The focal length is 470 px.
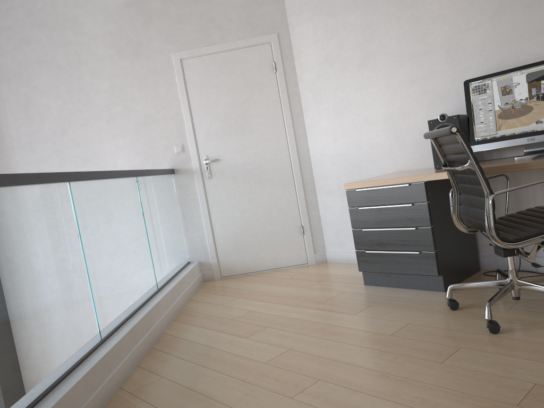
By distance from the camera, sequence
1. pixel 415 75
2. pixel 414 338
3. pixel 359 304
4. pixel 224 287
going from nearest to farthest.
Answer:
1. pixel 414 338
2. pixel 359 304
3. pixel 415 75
4. pixel 224 287

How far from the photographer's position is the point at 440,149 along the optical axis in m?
2.59

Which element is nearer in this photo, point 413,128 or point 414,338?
point 414,338

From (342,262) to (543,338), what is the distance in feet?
7.33

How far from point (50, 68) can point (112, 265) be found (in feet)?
8.41

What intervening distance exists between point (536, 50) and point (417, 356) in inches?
78.1

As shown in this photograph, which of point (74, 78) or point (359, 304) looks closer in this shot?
point (359, 304)

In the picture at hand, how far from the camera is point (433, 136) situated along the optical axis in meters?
2.44

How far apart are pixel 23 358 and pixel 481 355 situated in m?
1.86

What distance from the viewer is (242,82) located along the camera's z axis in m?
4.29

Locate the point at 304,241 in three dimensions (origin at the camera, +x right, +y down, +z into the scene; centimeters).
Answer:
(31, 36, 442)

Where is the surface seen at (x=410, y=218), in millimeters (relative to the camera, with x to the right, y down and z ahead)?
(873, 89, 2973)

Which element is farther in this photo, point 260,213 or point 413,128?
point 260,213

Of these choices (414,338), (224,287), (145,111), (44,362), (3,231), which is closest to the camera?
(3,231)

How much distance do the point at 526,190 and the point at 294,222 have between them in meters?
1.98

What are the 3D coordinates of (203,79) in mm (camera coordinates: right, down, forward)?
(-624, -1139, 4308)

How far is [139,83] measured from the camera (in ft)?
14.3

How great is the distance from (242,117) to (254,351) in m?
2.41

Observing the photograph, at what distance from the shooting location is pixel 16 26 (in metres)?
4.36

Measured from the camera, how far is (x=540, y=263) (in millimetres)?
3001

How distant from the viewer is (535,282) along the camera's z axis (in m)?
2.44

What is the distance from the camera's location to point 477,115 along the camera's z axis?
2.97 meters

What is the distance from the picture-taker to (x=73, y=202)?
241 centimetres
